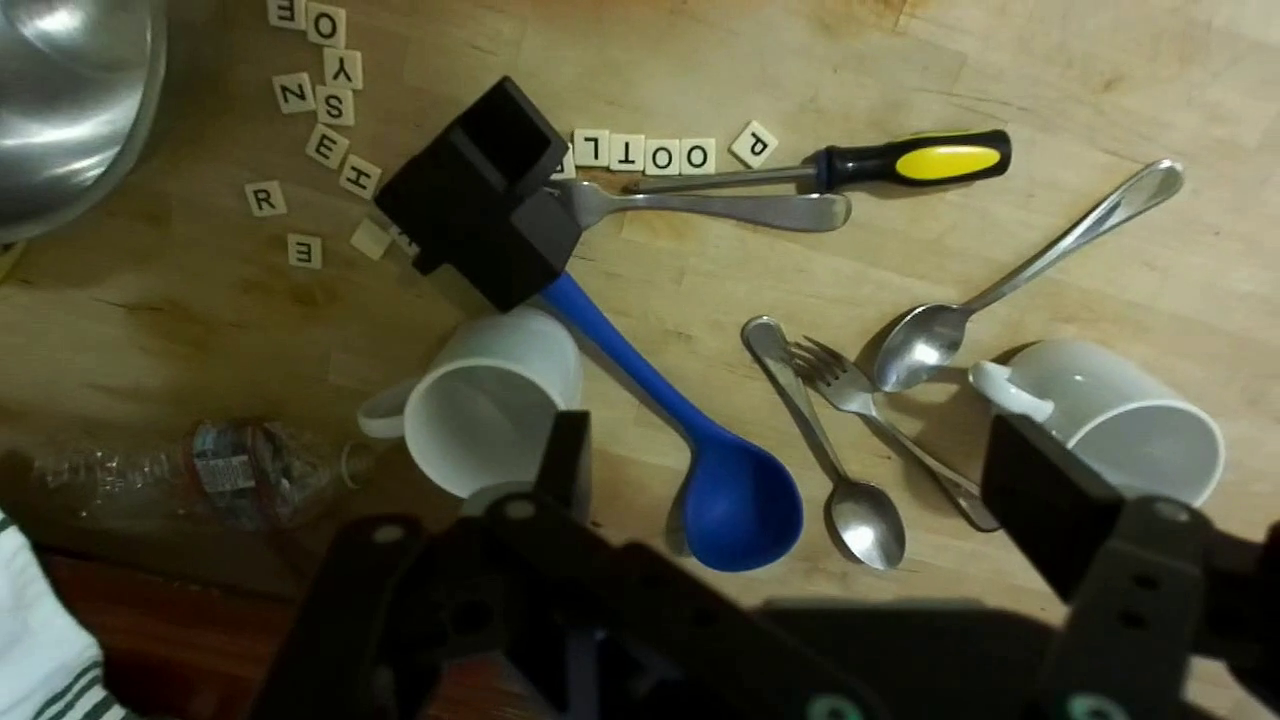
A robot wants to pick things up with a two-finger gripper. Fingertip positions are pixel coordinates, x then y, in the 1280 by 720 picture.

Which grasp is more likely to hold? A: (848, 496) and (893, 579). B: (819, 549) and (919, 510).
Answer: B

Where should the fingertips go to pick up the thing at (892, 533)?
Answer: [[818, 547], [919, 509]]

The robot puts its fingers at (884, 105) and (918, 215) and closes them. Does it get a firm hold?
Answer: Yes

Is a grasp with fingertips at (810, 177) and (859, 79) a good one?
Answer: No

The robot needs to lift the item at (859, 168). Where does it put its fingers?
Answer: [[887, 117], [887, 203]]

